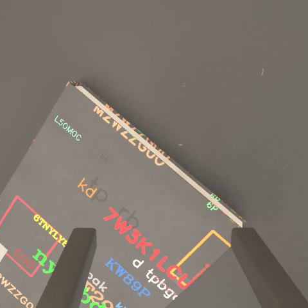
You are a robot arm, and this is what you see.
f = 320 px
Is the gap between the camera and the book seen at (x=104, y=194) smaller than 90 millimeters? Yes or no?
no

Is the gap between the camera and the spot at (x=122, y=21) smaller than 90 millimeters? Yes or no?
no

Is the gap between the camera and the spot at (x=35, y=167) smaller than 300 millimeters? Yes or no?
yes

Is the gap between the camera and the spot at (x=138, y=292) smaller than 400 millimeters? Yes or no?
yes

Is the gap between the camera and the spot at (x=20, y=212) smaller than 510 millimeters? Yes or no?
yes

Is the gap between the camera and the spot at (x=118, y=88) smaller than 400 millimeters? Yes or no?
yes

